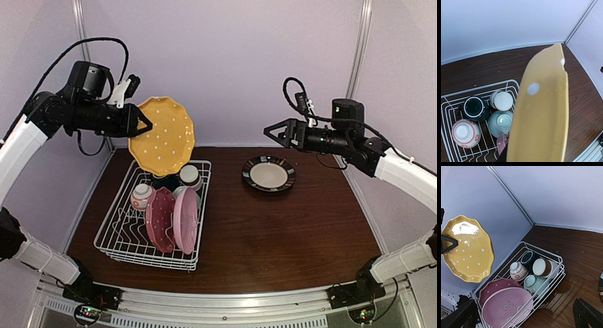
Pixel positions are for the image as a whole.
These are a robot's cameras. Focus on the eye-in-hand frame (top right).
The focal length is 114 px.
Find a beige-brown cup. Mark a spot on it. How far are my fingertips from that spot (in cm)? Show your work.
Where the fingertips would meet: at (526, 143), depth ~ 9.3 cm
Beige-brown cup: at (501, 100), depth ~ 36.8 cm
Forward = object depth - fingertip depth = 36.8 - 9.3 = 27.5 cm
Right of the fingertips ~ -7.8 cm
Down from the fingertips ~ 0.1 cm
Straight-line distance = sqrt(forward**2 + right**2 + down**2) = sqrt(27.5**2 + (-7.8)**2 + 0.1**2) = 28.6 cm
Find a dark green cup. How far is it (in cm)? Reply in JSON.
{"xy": [475, 107], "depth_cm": 34.0}
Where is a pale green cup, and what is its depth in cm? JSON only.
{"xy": [500, 122], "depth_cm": 36.3}
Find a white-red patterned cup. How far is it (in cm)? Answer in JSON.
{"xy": [465, 132], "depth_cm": 31.2}
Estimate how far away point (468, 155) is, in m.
0.34
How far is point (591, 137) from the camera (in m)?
0.52
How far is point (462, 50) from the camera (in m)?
0.52
